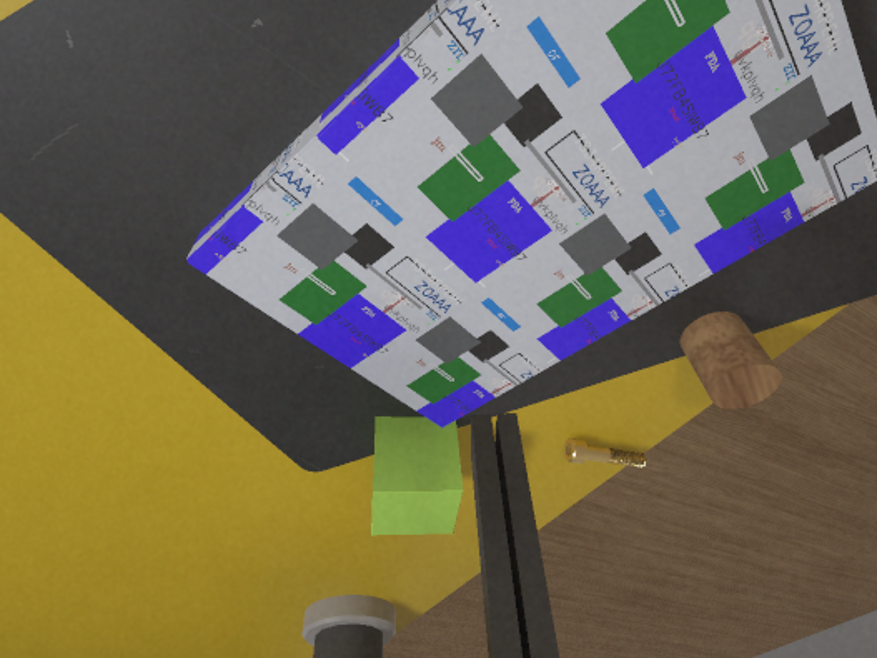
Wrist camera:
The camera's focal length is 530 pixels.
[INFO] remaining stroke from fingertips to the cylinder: 11 centimetres.
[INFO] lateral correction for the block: Left: 2 centimetres.
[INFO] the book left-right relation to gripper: Right.
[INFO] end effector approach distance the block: 10 centimetres.
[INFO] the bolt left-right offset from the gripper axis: Right: 9 centimetres.
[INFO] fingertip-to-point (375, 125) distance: 12 centimetres.
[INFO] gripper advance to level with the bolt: 13 centimetres.
